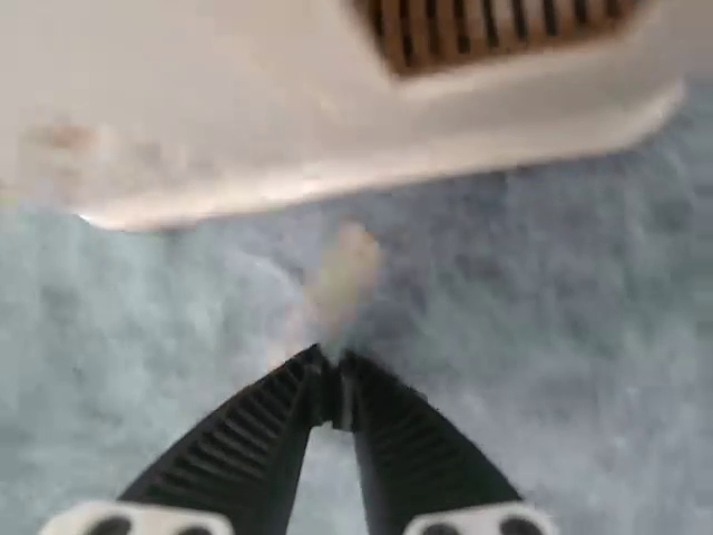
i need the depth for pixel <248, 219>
Around 12.5 centimeters
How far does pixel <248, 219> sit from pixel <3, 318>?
Around 8.1 centimeters
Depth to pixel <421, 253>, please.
Around 11.7 centimeters
